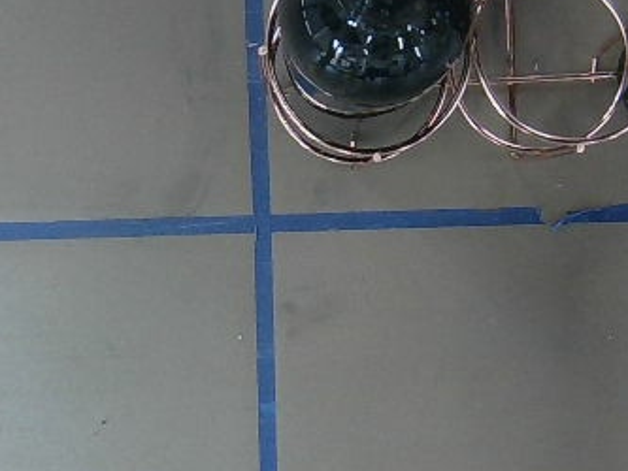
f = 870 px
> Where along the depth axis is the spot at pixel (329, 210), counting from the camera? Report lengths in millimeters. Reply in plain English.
In camera coordinates, the spot at pixel (329, 210) has a depth of 483 millimeters.
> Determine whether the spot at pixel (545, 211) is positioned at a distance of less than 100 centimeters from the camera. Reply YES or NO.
YES
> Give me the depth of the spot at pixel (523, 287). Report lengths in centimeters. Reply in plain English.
The spot at pixel (523, 287) appears at a camera distance of 48.6 centimeters.
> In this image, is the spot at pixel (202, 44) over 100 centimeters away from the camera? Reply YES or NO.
NO
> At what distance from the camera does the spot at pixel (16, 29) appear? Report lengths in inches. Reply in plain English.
The range from the camera to the spot at pixel (16, 29) is 18.9 inches.
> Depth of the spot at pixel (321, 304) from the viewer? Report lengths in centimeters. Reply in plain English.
The z-distance from the camera to the spot at pixel (321, 304) is 48.5 centimeters.
